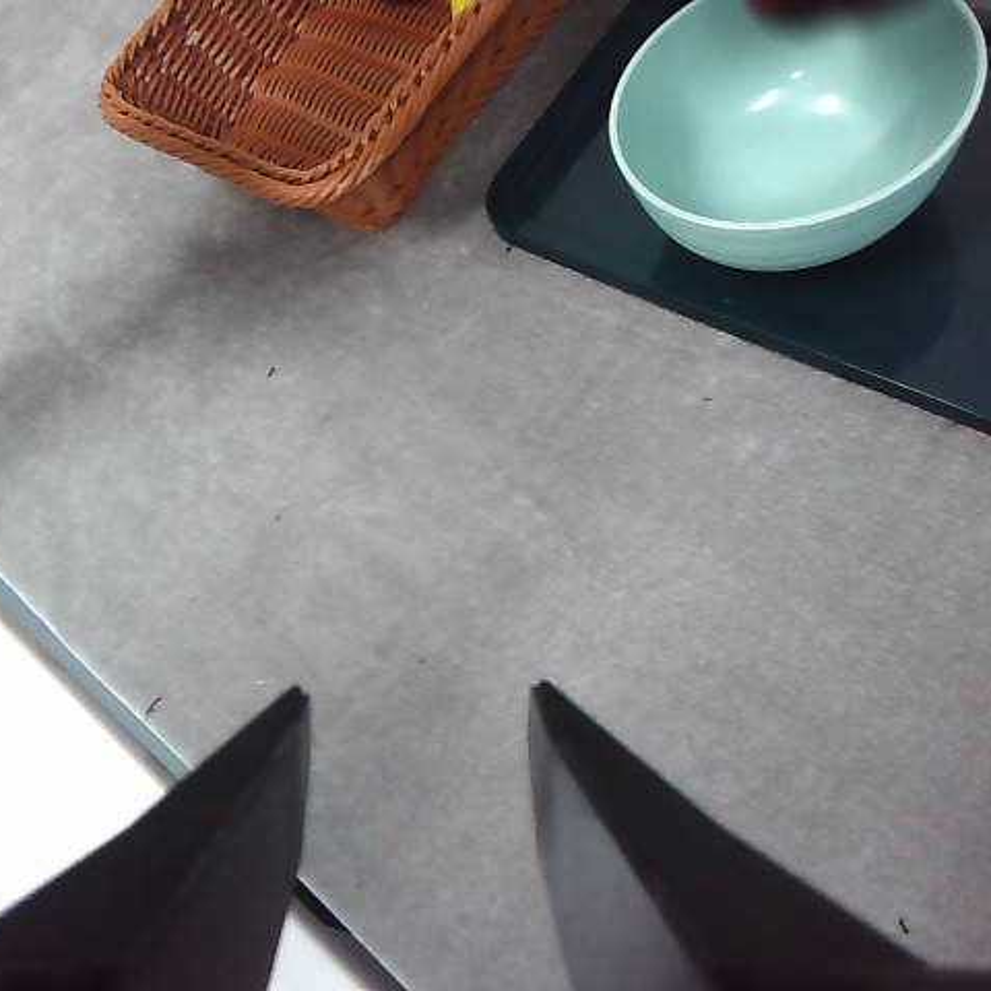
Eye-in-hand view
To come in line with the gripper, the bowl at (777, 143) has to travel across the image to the left.
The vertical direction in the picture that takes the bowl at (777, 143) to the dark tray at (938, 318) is down.
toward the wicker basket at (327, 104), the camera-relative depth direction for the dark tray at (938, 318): farther
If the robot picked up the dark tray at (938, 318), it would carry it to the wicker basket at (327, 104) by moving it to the left in the frame.
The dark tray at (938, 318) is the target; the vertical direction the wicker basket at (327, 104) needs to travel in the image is down.
